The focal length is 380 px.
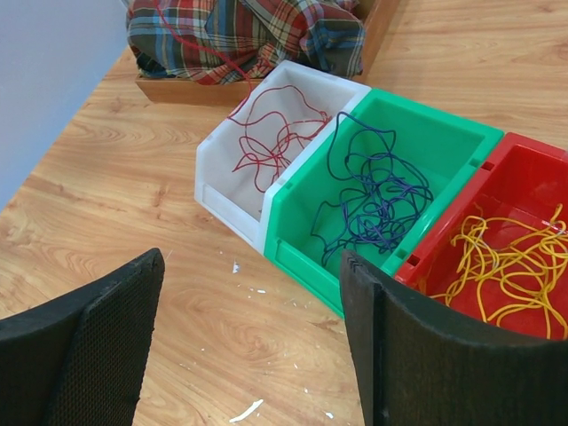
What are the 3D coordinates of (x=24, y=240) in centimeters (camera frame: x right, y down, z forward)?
(-39.1, 4.2, 55.3)

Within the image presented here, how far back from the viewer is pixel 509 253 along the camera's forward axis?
27.8 cm

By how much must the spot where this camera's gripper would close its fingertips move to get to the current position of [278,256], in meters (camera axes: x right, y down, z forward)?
(0.007, 0.020, 0.196)

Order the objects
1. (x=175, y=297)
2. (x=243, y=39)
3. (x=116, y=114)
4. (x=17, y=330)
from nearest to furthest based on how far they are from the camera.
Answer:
(x=17, y=330) < (x=175, y=297) < (x=243, y=39) < (x=116, y=114)

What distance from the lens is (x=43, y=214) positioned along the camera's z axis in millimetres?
570

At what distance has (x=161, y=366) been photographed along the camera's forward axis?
37.1 centimetres

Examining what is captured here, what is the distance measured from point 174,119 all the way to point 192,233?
219mm

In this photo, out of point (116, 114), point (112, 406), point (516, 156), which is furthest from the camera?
point (116, 114)

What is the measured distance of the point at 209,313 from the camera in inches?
15.08

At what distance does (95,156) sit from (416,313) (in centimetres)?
62.3

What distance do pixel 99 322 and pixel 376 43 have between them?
48.9 cm

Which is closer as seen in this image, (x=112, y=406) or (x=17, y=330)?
(x=17, y=330)

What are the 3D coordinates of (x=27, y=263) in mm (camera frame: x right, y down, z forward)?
(-365, 72, 524)

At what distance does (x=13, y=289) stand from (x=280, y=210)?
42.3 centimetres

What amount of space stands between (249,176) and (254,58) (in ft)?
0.47

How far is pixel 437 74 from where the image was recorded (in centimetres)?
44.2

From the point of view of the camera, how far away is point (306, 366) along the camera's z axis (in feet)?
1.07

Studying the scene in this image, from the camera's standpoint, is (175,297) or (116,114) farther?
(116,114)

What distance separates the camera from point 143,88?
591mm

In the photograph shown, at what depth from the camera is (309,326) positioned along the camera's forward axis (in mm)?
343

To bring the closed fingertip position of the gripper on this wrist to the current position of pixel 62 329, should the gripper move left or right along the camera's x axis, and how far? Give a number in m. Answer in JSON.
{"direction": "left", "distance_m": 0.032}

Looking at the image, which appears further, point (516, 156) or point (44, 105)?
point (44, 105)

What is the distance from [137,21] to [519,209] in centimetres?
46.0

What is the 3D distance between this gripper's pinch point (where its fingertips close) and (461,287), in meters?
0.21

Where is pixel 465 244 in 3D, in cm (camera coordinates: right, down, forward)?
(12.9, 2.3, 27.7)

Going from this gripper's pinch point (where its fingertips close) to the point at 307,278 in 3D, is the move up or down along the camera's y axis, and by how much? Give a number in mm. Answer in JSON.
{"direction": "down", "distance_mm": 37}

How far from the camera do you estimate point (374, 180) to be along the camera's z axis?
387 millimetres
